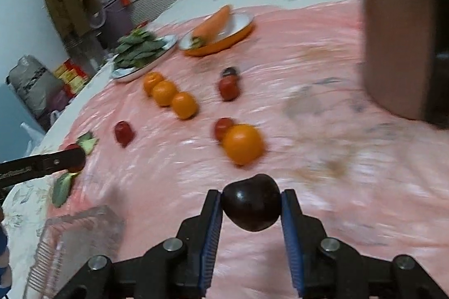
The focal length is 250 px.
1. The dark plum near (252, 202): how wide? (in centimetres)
~2.7 cm
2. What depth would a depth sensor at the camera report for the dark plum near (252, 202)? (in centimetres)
~11.2 cm
